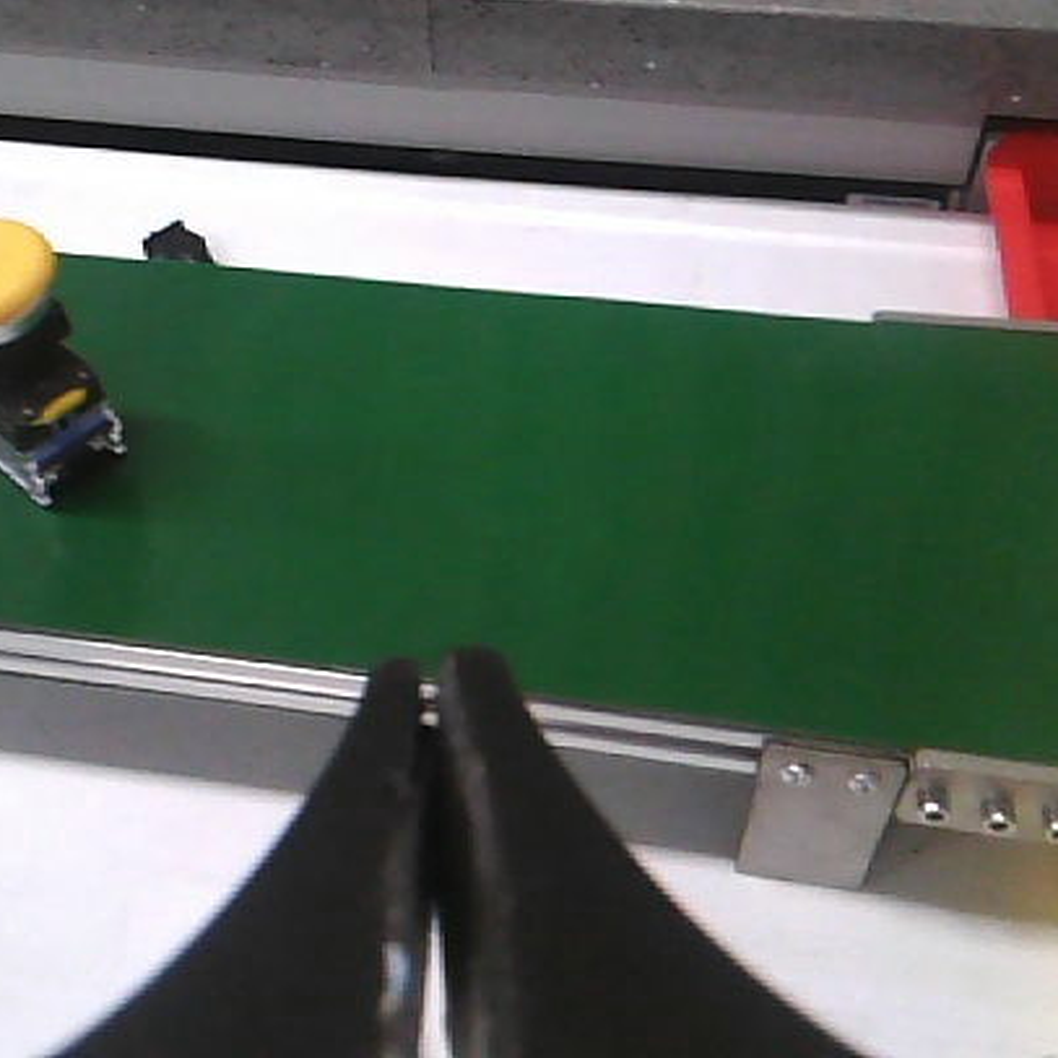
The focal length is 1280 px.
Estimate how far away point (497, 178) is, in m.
0.570
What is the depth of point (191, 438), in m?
0.373
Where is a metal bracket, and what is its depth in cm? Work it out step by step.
Location: (822, 799)
Opposite edges: (751, 803), (887, 826)
Size in pixels = sqrt((887 - 751)^2 + (826 - 803)^2) = 138 px
True size: about 3.2 cm
Distance = focal length * true size / size in pixels = 1280 * 3.2 / 138 = 29.7 cm
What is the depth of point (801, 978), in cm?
33.0
